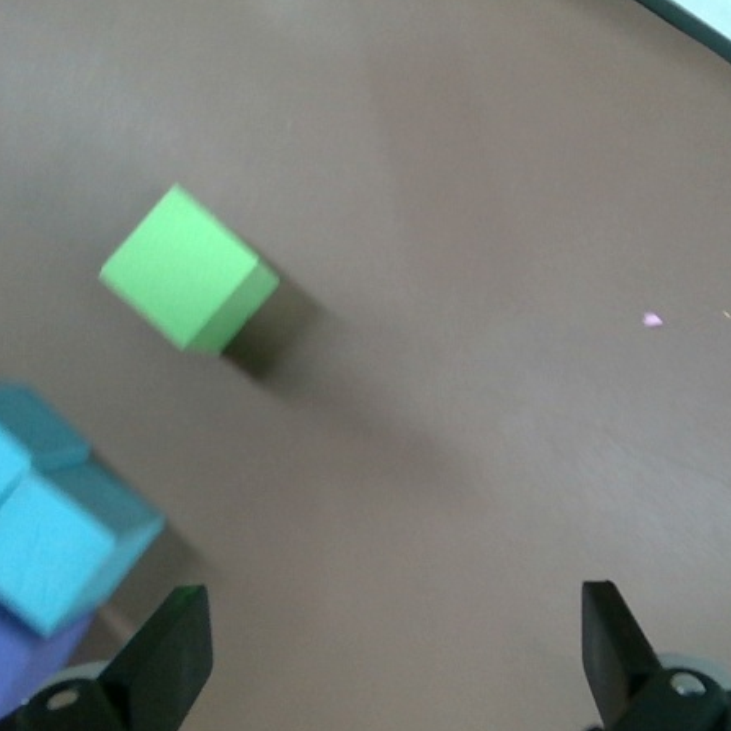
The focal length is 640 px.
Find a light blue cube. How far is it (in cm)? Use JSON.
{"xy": [72, 529], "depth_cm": 32.2}
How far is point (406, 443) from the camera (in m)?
0.38
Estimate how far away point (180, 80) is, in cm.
39.1
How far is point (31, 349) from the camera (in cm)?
38.6
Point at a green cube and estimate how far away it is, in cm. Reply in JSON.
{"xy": [182, 269], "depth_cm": 32.8}
